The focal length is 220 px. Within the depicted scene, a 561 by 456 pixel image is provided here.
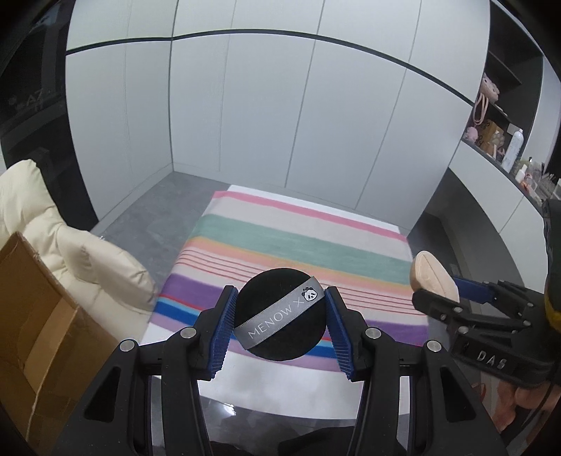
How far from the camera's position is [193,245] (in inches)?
17.38

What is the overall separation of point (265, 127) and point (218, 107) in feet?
1.051

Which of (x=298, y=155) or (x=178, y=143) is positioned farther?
(x=178, y=143)

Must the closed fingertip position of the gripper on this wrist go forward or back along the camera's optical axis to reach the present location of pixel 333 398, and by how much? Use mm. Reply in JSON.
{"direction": "forward", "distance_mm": 134}

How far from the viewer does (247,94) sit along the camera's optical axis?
0.995m

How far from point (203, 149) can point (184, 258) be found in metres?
1.142

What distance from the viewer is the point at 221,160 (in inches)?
52.49

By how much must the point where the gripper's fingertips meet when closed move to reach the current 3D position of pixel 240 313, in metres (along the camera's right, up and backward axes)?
(-0.020, -0.005, 0.023)

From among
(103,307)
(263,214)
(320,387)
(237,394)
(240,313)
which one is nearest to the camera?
(240,313)

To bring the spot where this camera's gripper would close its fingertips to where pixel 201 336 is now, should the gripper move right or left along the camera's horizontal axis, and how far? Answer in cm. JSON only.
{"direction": "left", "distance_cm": 3.0}

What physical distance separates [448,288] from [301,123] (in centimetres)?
111.8

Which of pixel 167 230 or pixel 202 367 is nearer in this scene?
pixel 202 367

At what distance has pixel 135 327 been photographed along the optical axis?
1.080ft

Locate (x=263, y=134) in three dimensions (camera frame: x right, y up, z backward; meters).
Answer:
(-0.087, 0.597, -1.143)

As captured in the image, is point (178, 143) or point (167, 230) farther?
point (178, 143)

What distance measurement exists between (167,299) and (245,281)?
0.153m

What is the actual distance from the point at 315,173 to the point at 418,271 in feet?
3.778

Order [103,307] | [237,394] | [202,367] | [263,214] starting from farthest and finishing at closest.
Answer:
[263,214]
[103,307]
[237,394]
[202,367]

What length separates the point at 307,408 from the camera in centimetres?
25.1

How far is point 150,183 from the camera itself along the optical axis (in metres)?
1.282

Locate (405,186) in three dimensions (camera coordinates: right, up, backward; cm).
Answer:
(75.3, 30.4, -109.1)

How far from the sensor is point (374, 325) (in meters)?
0.369

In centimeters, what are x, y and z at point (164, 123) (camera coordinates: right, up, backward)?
(-78.2, 77.4, -116.9)

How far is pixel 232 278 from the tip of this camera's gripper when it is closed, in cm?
28.9

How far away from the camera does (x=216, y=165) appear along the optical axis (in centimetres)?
136.8

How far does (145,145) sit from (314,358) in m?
1.431

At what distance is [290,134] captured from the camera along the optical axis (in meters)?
1.105
